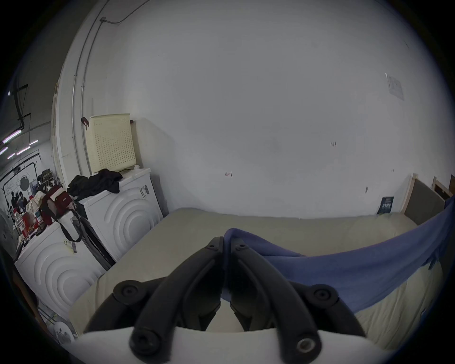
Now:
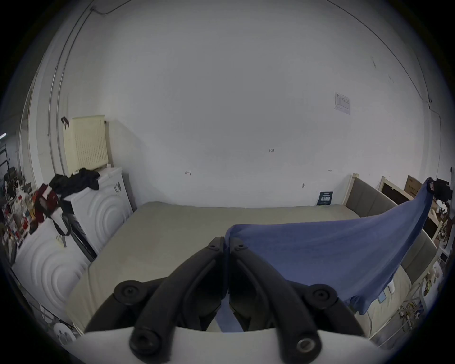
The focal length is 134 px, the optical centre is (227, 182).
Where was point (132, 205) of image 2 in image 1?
[163, 210]
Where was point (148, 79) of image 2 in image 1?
[174, 69]
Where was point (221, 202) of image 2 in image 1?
[270, 211]
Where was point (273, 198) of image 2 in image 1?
[333, 206]
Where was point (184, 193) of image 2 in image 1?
[223, 199]
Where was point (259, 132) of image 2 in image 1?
[316, 120]
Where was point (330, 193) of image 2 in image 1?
[391, 199]
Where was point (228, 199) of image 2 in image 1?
[278, 207]
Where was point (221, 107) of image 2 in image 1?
[265, 90]
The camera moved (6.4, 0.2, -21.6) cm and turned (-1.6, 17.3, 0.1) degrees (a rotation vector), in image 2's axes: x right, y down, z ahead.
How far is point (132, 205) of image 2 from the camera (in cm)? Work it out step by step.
Match in image 1: (163, 210)
Lens distortion: too large to triangulate
Estimated depth: about 116.8 cm
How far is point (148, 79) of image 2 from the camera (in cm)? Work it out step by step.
Match in image 1: (174, 69)
Lens distortion: too large to triangulate
Estimated depth: about 72.9 cm
